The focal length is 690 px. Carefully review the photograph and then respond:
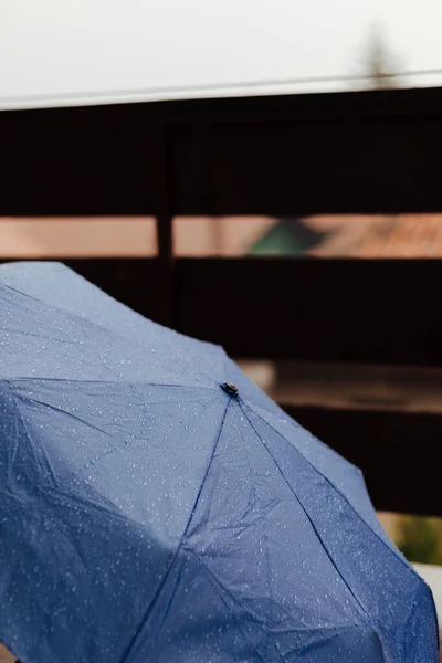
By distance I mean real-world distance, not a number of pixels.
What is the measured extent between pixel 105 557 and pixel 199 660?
0.80 feet

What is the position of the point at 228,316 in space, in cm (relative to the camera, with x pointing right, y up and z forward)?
(4, 7, 344)

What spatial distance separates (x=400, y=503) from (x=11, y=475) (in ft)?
8.39

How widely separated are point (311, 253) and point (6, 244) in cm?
156

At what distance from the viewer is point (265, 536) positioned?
143cm

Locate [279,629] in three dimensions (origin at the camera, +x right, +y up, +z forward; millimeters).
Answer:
(111, -570, 1328)

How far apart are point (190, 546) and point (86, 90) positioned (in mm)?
2345

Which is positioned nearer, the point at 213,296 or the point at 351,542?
the point at 351,542

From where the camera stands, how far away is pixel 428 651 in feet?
5.25

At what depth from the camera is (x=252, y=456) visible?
1.55 meters

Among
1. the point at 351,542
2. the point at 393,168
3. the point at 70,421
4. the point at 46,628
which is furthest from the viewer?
the point at 393,168

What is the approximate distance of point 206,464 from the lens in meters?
1.44

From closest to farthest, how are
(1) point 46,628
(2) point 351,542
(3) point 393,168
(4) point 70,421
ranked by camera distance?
(1) point 46,628, (4) point 70,421, (2) point 351,542, (3) point 393,168

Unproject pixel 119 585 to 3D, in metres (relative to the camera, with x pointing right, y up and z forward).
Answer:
(-0.18, -0.45, 1.23)

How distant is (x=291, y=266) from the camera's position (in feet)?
10.8

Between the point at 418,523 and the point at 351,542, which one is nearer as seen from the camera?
the point at 351,542

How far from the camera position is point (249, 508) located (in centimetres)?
144

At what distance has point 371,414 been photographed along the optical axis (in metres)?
3.38

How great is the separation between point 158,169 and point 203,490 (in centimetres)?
217

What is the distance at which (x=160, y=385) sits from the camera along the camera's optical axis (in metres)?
1.58

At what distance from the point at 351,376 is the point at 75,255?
1496mm

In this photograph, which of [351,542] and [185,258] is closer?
[351,542]

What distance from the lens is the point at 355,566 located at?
159 centimetres
